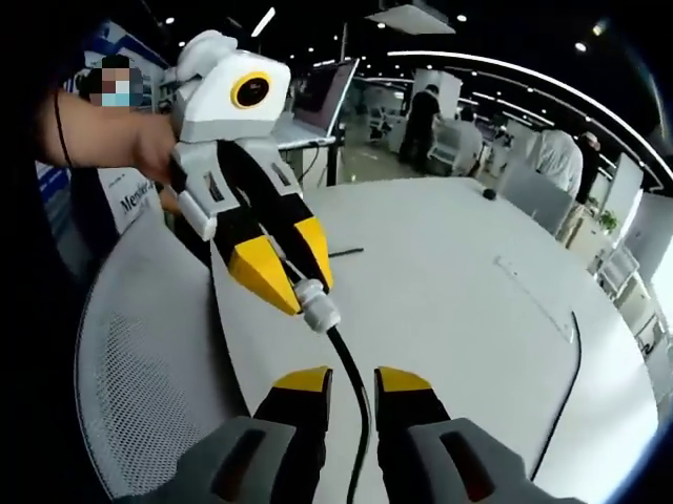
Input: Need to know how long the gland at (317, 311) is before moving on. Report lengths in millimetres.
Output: 31 millimetres
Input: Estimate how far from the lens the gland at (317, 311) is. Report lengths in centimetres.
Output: 11.9 centimetres
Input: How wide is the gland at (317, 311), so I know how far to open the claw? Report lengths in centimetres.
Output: 1.7 centimetres
